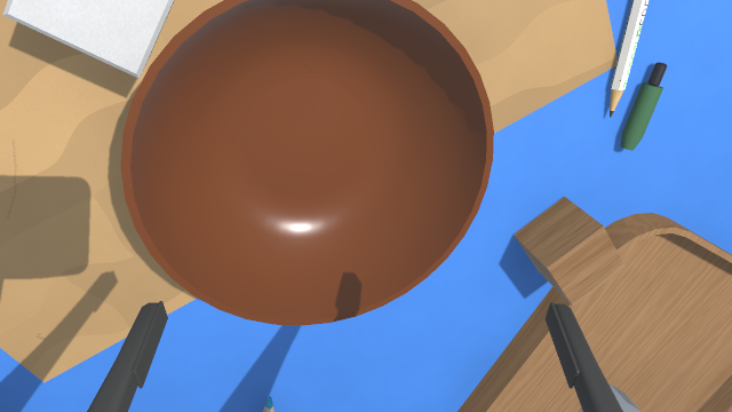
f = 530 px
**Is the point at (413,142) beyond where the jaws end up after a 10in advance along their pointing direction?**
no

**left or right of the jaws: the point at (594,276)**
Should be right.

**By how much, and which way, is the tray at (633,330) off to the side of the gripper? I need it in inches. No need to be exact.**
7in right, more or less.

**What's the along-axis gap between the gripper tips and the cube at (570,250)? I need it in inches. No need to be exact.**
Close to 4in.

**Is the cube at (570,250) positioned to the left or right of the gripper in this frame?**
Looks like right.

